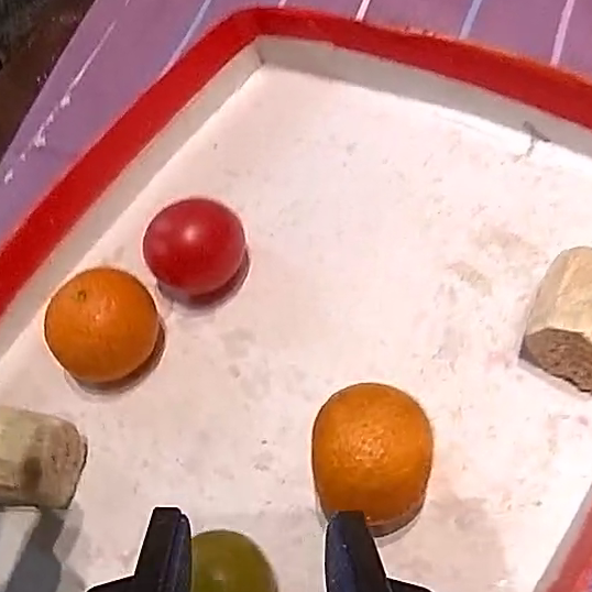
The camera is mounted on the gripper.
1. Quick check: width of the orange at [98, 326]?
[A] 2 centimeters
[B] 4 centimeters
[B]
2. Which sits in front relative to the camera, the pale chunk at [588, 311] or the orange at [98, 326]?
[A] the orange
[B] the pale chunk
[B]
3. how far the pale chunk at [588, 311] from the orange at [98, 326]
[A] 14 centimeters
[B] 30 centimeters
[A]
